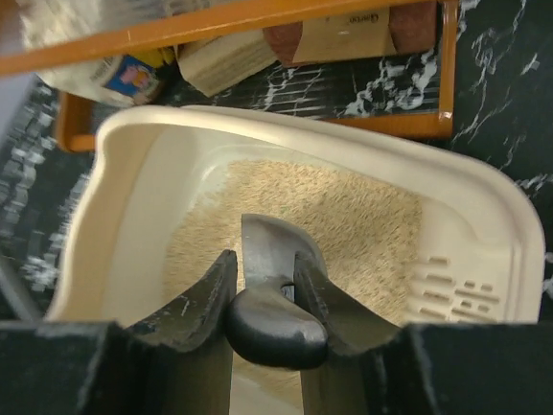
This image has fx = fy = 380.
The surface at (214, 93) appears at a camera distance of 17 inches.
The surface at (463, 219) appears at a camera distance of 9 inches.
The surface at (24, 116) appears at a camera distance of 24 inches.
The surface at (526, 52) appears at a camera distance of 13 inches.
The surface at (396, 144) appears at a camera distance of 11 inches.
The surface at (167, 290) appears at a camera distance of 17 inches.
